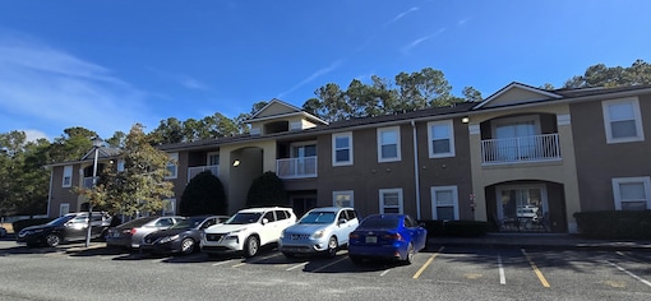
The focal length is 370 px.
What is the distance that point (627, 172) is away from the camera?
13838 millimetres

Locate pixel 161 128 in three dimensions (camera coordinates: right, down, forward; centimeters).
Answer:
(-2333, -315, 5534)

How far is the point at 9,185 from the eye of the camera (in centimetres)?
4899

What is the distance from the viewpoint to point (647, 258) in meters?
9.81

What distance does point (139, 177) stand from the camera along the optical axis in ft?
55.9

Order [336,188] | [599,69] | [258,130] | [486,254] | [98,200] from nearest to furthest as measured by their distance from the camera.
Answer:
[486,254] → [98,200] → [336,188] → [258,130] → [599,69]

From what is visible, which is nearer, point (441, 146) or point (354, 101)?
point (441, 146)

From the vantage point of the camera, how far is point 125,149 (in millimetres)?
17595

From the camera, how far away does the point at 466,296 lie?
261 inches

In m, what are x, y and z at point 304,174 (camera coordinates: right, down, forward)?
(-1.12, 1.33, 20.85)

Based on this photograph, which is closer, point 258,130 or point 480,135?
point 480,135

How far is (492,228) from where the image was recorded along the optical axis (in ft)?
54.2

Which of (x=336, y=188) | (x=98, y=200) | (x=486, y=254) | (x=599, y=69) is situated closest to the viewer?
(x=486, y=254)

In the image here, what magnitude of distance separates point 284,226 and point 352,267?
4.88 meters

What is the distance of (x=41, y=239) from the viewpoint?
59.8ft

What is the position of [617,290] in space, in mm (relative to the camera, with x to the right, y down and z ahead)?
(5678, 2717, 6709)

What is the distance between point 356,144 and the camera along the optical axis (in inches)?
770

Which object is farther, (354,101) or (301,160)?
(354,101)

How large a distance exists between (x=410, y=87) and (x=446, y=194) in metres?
29.0

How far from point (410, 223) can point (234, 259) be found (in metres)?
6.01

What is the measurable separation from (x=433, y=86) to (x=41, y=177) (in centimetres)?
4907

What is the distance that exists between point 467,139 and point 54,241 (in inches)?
797

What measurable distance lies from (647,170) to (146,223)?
20440 mm
